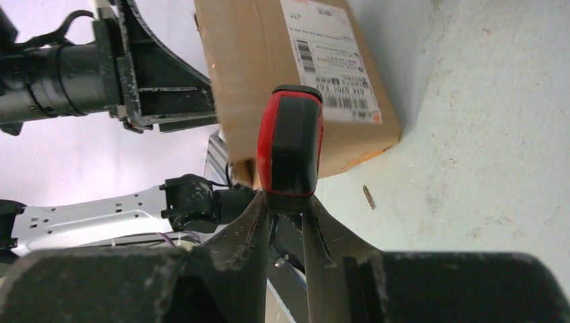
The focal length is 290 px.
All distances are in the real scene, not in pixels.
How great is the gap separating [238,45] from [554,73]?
0.208 m

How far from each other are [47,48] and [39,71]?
0.075 feet

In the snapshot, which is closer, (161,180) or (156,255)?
(156,255)

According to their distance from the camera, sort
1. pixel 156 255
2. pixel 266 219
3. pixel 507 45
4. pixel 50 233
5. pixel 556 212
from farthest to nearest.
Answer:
pixel 50 233 > pixel 507 45 > pixel 556 212 > pixel 266 219 > pixel 156 255

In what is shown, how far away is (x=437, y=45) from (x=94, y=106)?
0.968 ft

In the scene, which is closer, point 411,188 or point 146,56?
point 146,56

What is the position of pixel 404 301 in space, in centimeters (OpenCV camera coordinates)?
(1.3, 1.5, 3.1)

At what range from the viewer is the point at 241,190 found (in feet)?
1.728

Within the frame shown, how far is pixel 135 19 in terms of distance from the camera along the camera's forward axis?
22.1cm

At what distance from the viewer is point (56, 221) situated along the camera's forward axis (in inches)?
15.61

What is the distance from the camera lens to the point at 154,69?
0.231 meters

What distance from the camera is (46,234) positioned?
1.259 feet

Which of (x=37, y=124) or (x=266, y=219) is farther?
(x=37, y=124)

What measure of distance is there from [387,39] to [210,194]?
34.2 centimetres

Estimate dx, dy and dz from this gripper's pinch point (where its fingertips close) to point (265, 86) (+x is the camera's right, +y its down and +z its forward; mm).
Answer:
(-15, -72, 60)

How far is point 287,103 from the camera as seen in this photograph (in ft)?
0.339

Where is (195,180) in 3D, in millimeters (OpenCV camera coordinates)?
(-151, 30, 477)

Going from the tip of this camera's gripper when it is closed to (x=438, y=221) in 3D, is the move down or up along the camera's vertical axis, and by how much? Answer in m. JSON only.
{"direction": "down", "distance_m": 0.031}

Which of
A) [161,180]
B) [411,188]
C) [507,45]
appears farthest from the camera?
[161,180]

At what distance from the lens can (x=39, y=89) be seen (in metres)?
0.224

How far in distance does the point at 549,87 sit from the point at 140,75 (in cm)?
28.7

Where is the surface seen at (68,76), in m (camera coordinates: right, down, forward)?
(-0.173, -0.068, 0.226)

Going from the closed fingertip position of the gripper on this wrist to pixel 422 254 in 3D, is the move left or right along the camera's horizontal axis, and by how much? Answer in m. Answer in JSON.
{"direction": "right", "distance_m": 0.017}

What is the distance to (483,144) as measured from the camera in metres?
0.211

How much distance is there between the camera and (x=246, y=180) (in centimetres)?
21.3

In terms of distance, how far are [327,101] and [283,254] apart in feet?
0.930

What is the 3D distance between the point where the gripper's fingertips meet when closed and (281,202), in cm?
3.8
